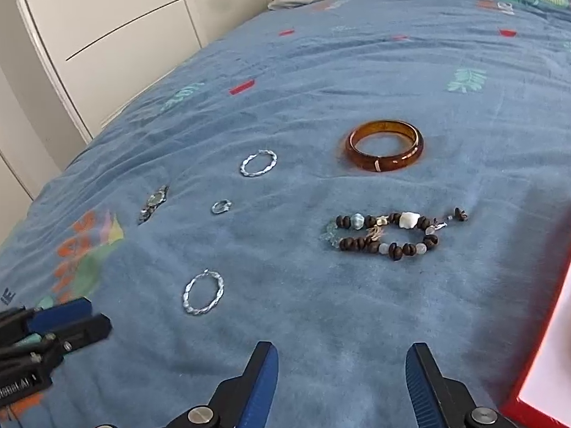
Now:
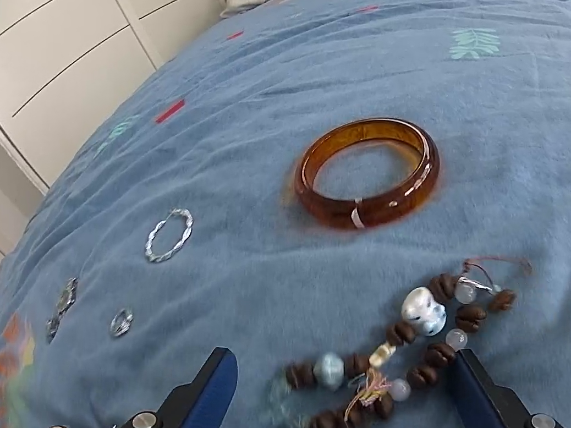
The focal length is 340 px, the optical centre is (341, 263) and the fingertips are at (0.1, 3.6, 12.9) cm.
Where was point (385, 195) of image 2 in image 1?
[393, 157]
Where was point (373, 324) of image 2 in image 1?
[381, 206]
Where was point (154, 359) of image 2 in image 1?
[251, 222]
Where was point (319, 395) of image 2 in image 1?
[350, 230]
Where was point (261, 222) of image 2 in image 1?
[323, 162]
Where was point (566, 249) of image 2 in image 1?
[477, 191]
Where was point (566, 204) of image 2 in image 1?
[483, 173]
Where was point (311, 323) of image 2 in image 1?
[350, 204]
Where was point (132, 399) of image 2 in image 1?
[232, 242]
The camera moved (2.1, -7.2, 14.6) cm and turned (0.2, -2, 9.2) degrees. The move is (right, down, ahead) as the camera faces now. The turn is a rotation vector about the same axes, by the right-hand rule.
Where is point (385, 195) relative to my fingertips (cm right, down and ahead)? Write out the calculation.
Match in image 1: (393, 157)
Lens distortion: too large to triangulate
Depth ≈ 14.8 cm
Right of the camera = (x − centre x) × depth / focal length = (385 − 341) × 14.8 / 340 = 1.9 cm
Down from the camera = (y − centre y) × depth / focal length = (195 − 263) × 14.8 / 340 = -3.0 cm
From the fingertips = (right, down, depth) − fingertips = (1.9, -3.0, 14.8) − (0.1, 3.6, 12.9) = (1.8, -6.6, 1.9) cm
Between the fingers? no
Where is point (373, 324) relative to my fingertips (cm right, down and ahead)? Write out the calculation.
Match in image 1: (381, 206)
Lens distortion: small
Corrected for the turn = (381, 206) rotated by (-0.2, 2, -9.2) degrees = (383, 200)
Shift in y = 200 − 324 = -124 px
Pixels from centre = 200 − 263 = -63 px
Depth = (focal length × move down − pixels from centre × move ahead) / shift = (340 × (-7.2) − (-63) × 14.6) / (-124) = (-2448 − (-919.8)) / (-124) = -1528.2 / (-124) = 12.3 cm
Right of the camera = (x − centre x) × depth / focal length = (373 − 341) × 12.3 / 340 = 1.2 cm
Down from the camera = (y − centre y) × depth / focal length = (324 − 263) × 12.3 / 340 = 2.2 cm
From the fingertips = (right, down, depth) − fingertips = (1.2, 2.2, 12.3) − (0.1, 3.6, 12.9) = (1.1, -1.4, -0.6) cm
Between the fingers? maybe
